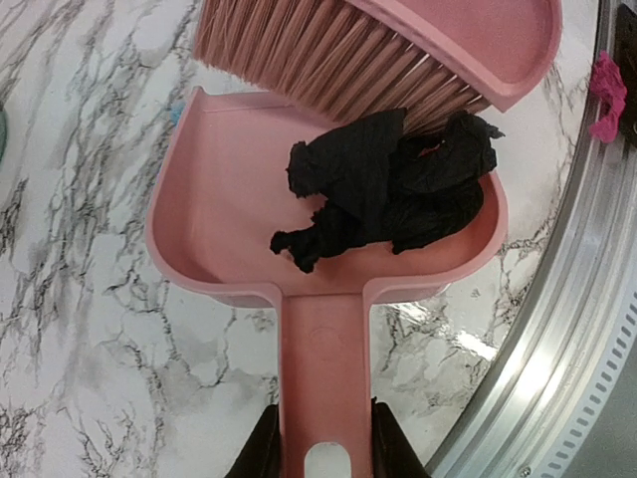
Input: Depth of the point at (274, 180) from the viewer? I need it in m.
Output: around 0.149 meters
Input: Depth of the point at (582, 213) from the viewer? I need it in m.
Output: around 0.204 meters
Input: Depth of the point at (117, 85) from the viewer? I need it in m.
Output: around 0.206 meters
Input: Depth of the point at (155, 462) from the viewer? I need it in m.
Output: around 0.191 meters
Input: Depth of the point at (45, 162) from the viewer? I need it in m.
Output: around 0.204 meters
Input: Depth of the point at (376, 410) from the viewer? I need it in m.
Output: around 0.082 meters
